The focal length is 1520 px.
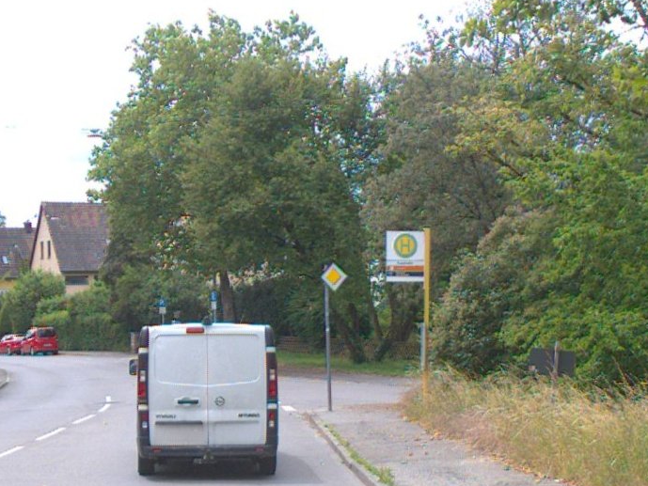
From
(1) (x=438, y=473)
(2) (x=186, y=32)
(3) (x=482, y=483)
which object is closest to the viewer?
(3) (x=482, y=483)

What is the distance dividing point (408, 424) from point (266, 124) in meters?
31.5

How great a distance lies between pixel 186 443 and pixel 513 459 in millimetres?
4138

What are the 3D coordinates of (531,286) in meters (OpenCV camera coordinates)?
(3.71, 0.75, 27.53)

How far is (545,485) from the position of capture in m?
16.0

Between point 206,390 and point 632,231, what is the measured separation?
249 inches

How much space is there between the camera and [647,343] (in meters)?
19.7

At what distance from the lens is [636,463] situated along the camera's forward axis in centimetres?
1410

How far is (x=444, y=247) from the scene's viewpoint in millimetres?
33365

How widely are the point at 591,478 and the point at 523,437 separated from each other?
3.35 m

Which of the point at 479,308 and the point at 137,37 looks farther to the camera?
the point at 137,37

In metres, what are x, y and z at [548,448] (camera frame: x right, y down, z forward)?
(2.63, 2.30, 17.86)

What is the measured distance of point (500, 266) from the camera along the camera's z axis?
29.2m

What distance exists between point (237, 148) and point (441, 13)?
2983cm

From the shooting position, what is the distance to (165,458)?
1896 cm

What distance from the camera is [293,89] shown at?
5742 cm

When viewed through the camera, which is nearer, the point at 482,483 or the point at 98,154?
the point at 482,483

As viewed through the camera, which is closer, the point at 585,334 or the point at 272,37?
the point at 585,334

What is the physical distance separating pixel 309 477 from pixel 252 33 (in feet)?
177

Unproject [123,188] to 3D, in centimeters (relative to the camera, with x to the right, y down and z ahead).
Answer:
(-964, -251, 7287)

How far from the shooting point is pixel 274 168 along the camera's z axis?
56980mm

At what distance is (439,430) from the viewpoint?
81.7 feet

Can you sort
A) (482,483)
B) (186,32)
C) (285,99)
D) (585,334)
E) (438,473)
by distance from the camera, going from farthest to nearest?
(186,32)
(285,99)
(585,334)
(438,473)
(482,483)
